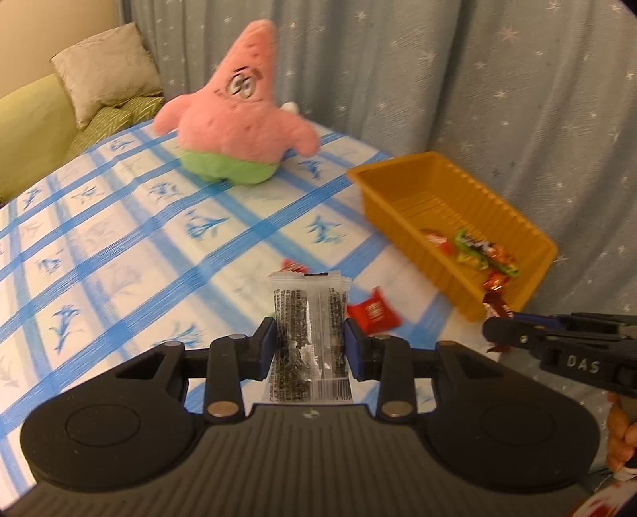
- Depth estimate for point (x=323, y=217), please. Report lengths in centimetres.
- The camera is 40.7 centimetres from point (x=323, y=217).
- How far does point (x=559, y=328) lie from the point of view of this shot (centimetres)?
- I'd say 15.4 centimetres.
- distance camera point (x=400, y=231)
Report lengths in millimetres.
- Around 345 millimetres.
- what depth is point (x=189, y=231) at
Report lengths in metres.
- Looks like 0.364 metres.
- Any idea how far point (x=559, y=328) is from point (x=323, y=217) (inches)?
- About 12.6 inches.
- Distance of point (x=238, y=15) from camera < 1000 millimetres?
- yes
